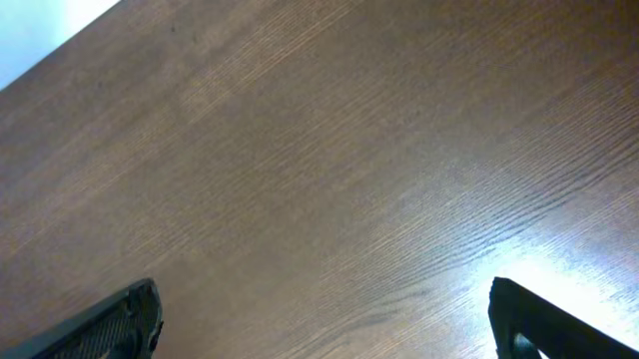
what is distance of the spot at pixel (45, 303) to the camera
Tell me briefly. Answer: The depth of the spot at pixel (45, 303) is 34.7 cm.
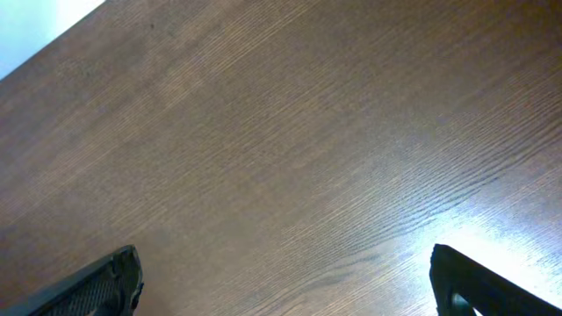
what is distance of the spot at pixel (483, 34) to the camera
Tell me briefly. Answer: The depth of the spot at pixel (483, 34) is 30.4 cm.
